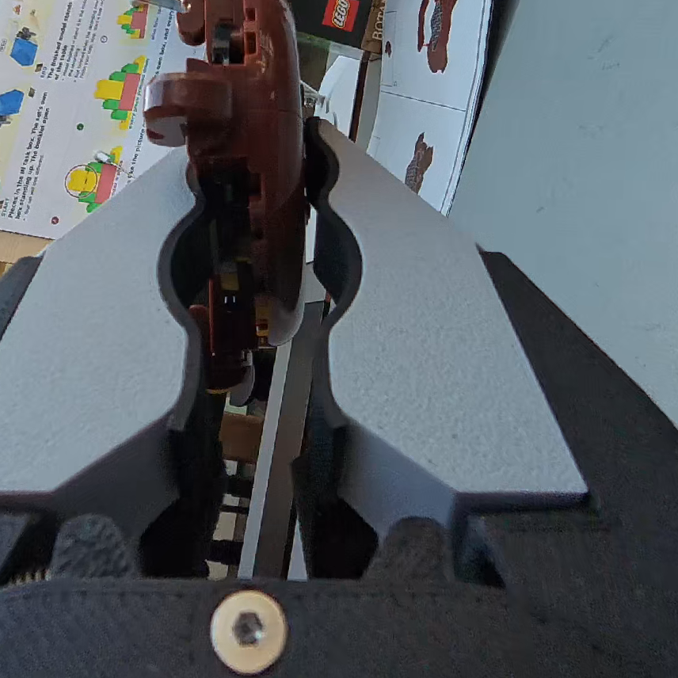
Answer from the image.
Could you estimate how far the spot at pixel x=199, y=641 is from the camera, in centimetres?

about 5.6 cm

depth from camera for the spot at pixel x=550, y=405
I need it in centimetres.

about 7.9 cm

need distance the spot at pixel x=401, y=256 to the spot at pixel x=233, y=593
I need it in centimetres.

about 5.3 cm

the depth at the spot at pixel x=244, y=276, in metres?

about 0.115 m

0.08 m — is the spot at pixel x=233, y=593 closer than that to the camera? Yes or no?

yes

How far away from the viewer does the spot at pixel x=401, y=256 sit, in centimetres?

about 9.5 cm

